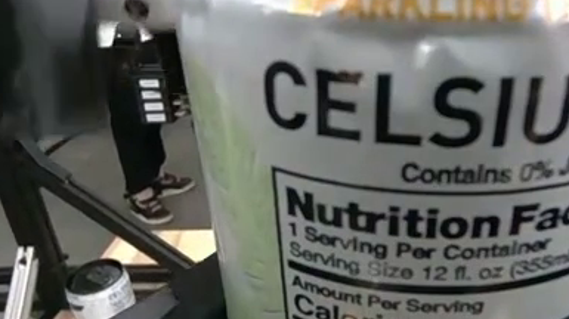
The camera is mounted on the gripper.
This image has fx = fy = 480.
Query: Work out how much the end effector should move sideways and vertically to point at the can near (x=99, y=293).
Result: Move 25.6 cm left and 22.0 cm down.
Query: How far ahead, along the approach direction, is the can near (x=99, y=293) from the gripper fingers?
Result: About 29.0 cm along the axis.
